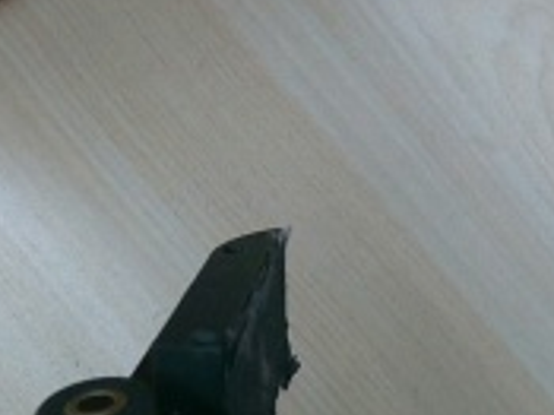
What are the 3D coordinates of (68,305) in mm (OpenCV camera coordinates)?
(-53, 26, 186)

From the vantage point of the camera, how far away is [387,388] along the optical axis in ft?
0.59

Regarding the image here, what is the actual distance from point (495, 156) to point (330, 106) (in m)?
0.05

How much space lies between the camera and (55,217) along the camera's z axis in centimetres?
18.9

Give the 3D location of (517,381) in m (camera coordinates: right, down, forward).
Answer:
(0.066, 0.048, 0.179)

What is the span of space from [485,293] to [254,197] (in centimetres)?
6.8

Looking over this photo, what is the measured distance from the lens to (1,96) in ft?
0.64

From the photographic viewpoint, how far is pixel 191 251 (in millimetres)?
187

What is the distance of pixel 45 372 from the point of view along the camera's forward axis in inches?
7.21

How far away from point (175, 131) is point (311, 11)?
0.166ft

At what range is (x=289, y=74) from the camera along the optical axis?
0.19m

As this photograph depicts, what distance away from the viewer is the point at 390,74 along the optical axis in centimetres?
19.3

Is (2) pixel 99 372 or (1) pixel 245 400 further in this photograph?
(2) pixel 99 372

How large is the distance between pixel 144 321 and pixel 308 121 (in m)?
0.07

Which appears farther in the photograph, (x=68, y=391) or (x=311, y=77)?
(x=311, y=77)

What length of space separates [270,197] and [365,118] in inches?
1.35

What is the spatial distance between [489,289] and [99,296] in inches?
4.07

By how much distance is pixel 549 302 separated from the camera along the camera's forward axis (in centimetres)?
18.2

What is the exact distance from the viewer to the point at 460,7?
19.5cm

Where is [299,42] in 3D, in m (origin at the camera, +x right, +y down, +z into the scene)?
(0.007, -0.046, 0.195)

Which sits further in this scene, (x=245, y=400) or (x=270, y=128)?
(x=270, y=128)
